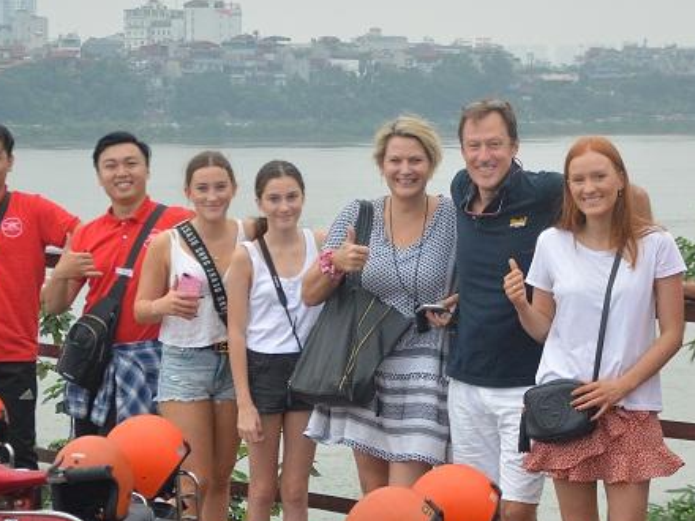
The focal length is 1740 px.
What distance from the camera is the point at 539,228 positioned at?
488cm

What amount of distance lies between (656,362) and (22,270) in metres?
2.32

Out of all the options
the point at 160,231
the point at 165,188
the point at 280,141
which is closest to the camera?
the point at 160,231

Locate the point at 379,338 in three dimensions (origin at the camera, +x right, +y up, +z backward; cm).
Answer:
(9, -23, -510)

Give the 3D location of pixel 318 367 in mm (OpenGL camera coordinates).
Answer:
(-86, -314, -5136)

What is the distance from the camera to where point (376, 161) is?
5.17 metres

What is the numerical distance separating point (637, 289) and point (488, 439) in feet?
2.12

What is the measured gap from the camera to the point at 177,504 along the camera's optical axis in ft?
15.5

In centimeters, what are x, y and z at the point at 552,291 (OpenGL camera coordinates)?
(55, -8, -469)

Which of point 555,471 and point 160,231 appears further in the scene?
point 160,231

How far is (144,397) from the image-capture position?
5.71 meters

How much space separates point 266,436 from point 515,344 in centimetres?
93

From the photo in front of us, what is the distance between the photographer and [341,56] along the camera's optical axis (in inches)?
567

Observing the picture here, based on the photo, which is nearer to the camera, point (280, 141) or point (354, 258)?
point (354, 258)

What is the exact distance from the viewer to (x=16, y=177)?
1079 inches

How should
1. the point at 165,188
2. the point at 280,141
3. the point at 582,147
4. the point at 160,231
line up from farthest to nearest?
the point at 165,188 > the point at 280,141 > the point at 160,231 > the point at 582,147

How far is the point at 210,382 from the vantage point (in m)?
5.51

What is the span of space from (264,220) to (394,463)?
881 millimetres

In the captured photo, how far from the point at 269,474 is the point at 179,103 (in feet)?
29.7

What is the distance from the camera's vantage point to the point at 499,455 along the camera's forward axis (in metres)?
4.91

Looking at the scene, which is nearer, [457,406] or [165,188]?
[457,406]

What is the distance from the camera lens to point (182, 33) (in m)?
16.5

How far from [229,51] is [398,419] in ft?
33.9
